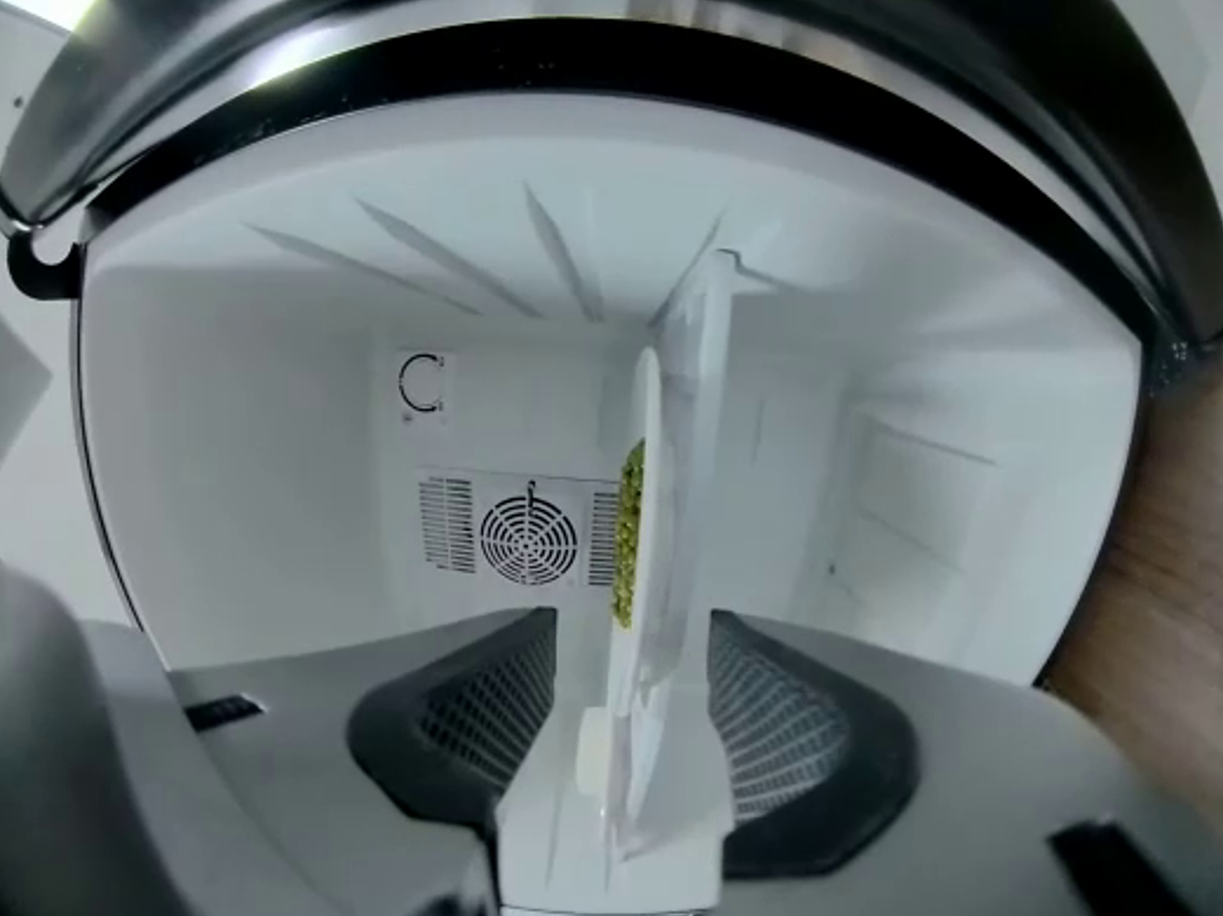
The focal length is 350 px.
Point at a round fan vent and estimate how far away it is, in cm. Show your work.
Position in the image: (529, 541)
Endpoints: (494, 505), (564, 575)
Span in pixels = √((564 − 494)² + (575 − 505)²) = 99 px
True span ≈ 8.3 cm
Depth = focal length × true span ÷ span in pixels = 350 × 8.3 ÷ 99 = 29.3 cm
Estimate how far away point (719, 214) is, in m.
0.07
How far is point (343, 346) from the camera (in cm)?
21.4
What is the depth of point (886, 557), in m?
0.20
